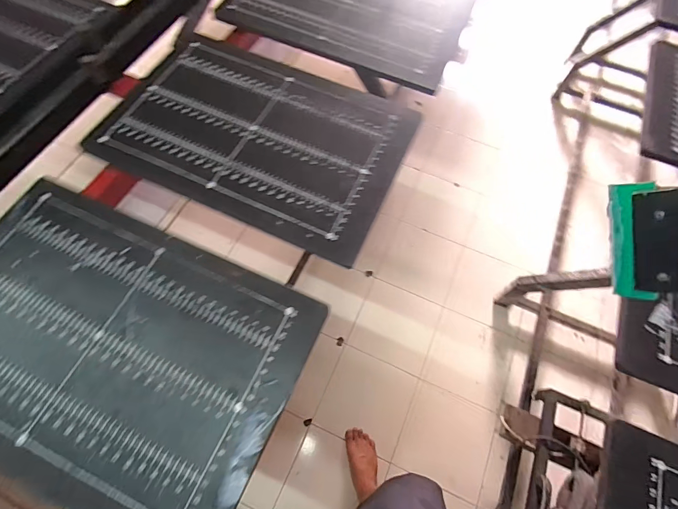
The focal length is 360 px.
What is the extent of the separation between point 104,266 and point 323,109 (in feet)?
1.73

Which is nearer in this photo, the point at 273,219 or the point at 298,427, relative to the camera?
the point at 273,219

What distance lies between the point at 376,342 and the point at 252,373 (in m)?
0.98

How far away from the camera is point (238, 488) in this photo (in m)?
0.50

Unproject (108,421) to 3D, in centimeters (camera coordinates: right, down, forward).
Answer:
(-33.5, 24.3, 52.9)

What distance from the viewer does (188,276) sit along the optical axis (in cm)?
60.5

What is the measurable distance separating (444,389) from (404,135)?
1.01 meters

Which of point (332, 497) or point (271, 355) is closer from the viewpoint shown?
point (271, 355)

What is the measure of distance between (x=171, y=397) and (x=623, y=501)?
0.66 metres

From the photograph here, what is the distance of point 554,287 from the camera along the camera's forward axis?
4.318 ft

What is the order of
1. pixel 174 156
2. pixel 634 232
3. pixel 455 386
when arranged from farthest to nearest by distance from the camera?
1. pixel 455 386
2. pixel 174 156
3. pixel 634 232

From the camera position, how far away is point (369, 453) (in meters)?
1.27

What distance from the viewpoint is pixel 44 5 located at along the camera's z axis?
38.72 inches

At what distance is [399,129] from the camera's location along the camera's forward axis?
791 millimetres

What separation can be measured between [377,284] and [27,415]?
121.8 cm

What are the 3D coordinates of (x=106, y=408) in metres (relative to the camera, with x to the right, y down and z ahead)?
(-0.342, 0.226, 0.536)

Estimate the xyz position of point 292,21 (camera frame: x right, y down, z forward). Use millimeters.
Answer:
(-119, -596, 933)

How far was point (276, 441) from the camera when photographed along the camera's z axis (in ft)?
4.26

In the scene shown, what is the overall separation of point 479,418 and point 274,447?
755 mm

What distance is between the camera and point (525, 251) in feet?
5.33

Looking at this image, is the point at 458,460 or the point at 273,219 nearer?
the point at 273,219

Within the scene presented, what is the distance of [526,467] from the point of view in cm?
113.5

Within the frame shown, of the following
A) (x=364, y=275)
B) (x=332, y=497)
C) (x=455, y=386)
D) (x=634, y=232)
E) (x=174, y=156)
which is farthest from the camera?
(x=364, y=275)
